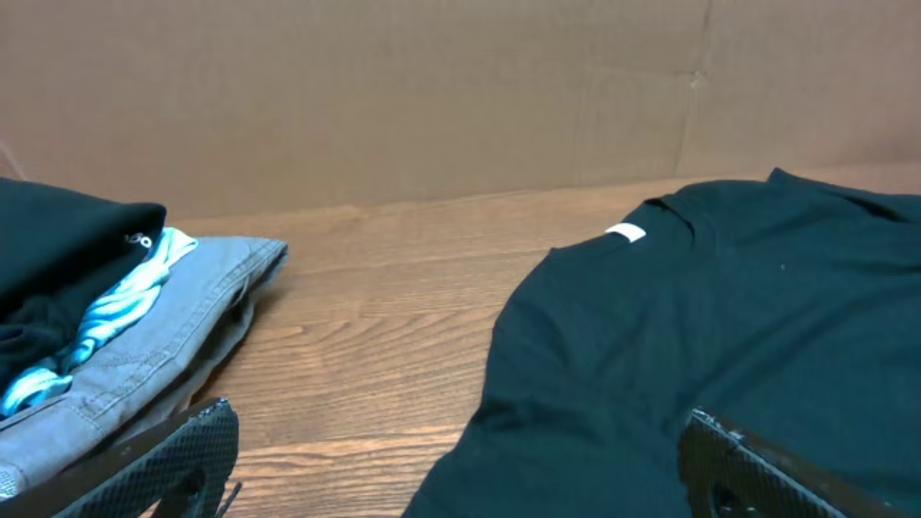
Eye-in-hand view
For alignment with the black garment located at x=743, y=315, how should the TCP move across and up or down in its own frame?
Move the gripper 23.0 centimetres to the right and 13.5 centimetres down.
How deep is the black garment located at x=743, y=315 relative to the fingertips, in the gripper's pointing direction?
Close to 25.1 centimetres.
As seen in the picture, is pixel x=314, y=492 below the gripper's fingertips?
Yes.
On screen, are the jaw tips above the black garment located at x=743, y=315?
No.
